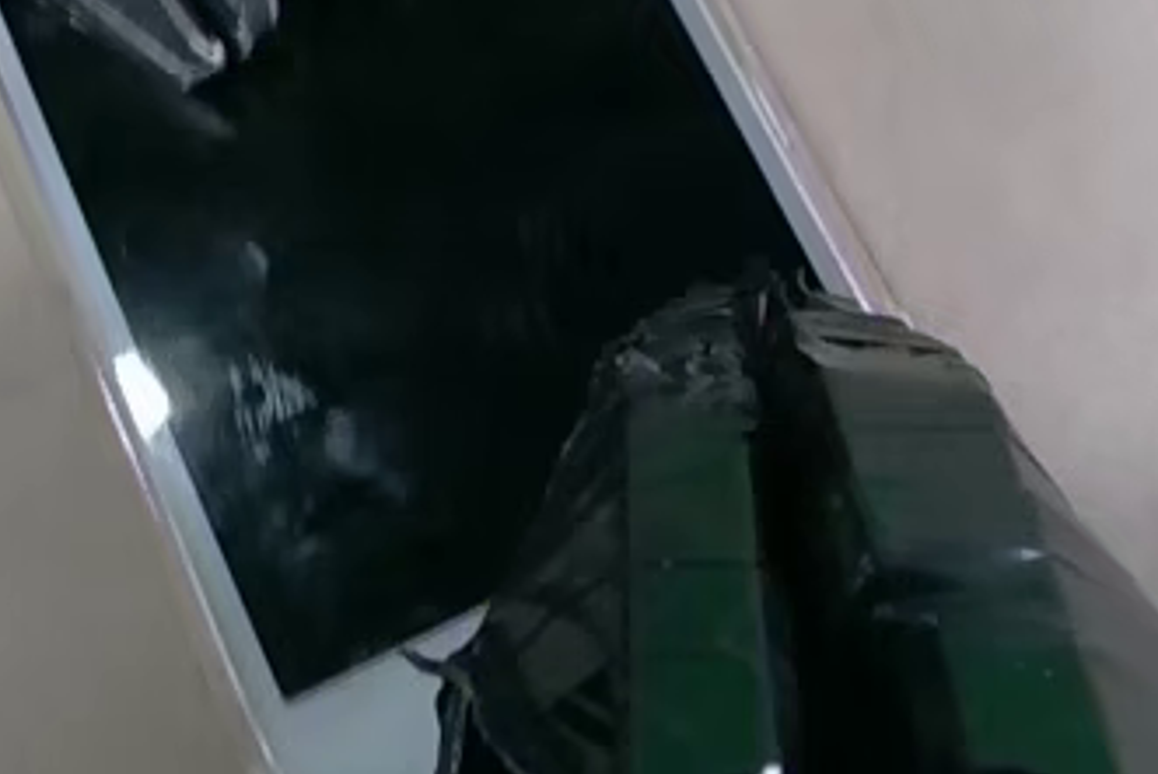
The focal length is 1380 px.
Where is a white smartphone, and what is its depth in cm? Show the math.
Pixel: (355, 267)
Edges: (61, 268), (716, 2)
Apparent size = sqrt((716 - 61)^2 + (268 - 2)^2) = 707 px
Real size: about 5.8 cm
Depth = focal length * real size / apparent size = 1380 * 5.8 / 707 = 11.3 cm
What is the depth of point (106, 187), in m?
0.110
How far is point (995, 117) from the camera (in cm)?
11.5
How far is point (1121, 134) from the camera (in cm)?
11.5
